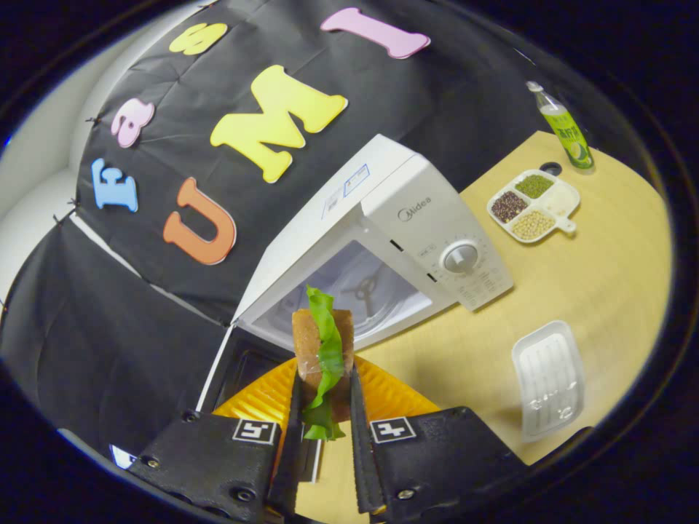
### Find the depth of the sandwich seen at (322, 349).
Approx. 117 mm.

### Estimate the distance between the camera and pixel (281, 193).
Approx. 658 mm.

### Which lies at a shorter distance from the camera: the microwave seen at (424, 219) or pixel (464, 364)?
The microwave seen at (424, 219).

### In this picture, how far from the camera is pixel (428, 397)?
Approx. 267 mm.

### Give me the depth of pixel (240, 125).
Approx. 518 mm.

### For my depth test, please say which of pixel (433, 399) and pixel (191, 179) is the farther object.
Pixel (191, 179).

